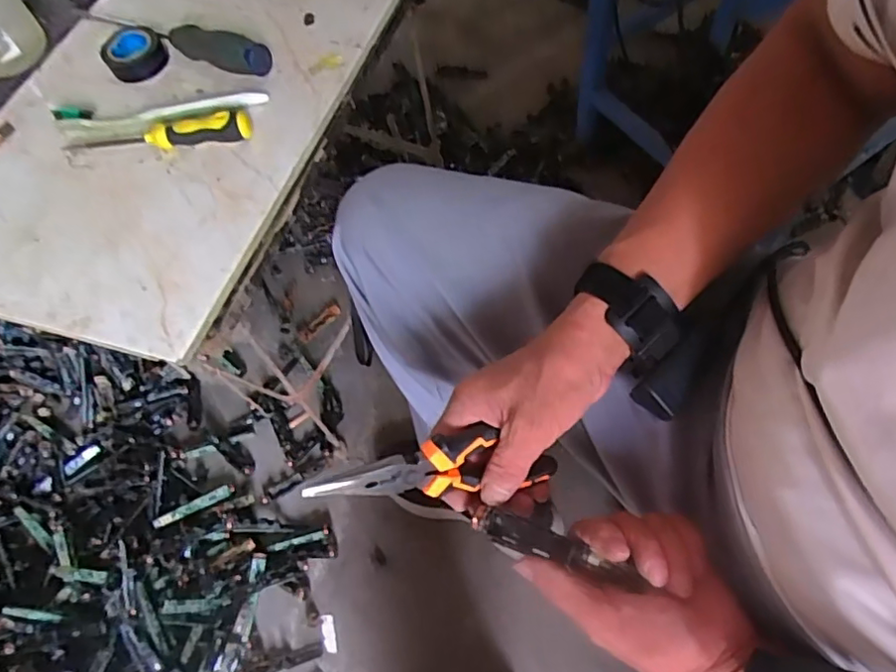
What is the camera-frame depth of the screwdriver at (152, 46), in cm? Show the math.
Opposite edges: (99, 50), (273, 63)
Physical span across the view: about 15.5 cm
Apparent span = sqrt((273 - 99)^2 + (63 - 50)^2) = 174 px
Focal length: about 590 px
Distance from the camera = focal length * physical span / apparent span = 590 * 15.5 / 174 = 52.6 cm
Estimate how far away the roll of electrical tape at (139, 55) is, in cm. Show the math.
Opposite edges: (100, 55), (169, 55)
Physical span across the view: about 6.3 cm
Apparent span = 169 - 100 = 69 px
Distance from the camera = focal length * physical span / apparent span = 590 * 6.3 / 69 = 53.9 cm
